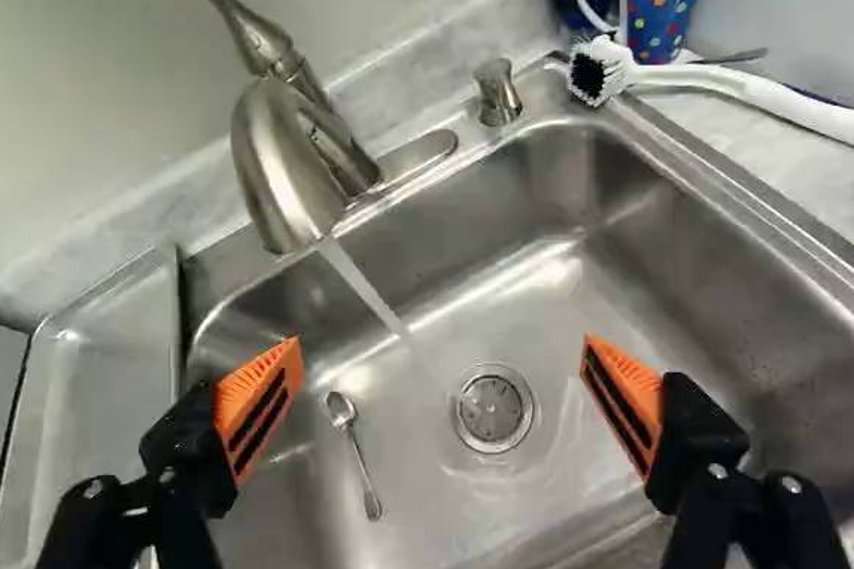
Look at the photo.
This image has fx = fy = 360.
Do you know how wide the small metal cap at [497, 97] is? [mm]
It's about 44 mm across.
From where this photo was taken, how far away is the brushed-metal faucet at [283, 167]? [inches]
Estimated at 7.2 in.
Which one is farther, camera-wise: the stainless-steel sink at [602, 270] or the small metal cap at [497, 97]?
The stainless-steel sink is deeper.
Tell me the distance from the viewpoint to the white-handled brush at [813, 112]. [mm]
The depth is 297 mm.
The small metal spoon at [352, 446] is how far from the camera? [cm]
That's 50.0 cm.
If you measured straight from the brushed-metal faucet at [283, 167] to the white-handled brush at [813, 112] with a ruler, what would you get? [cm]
Close to 42.6 cm.
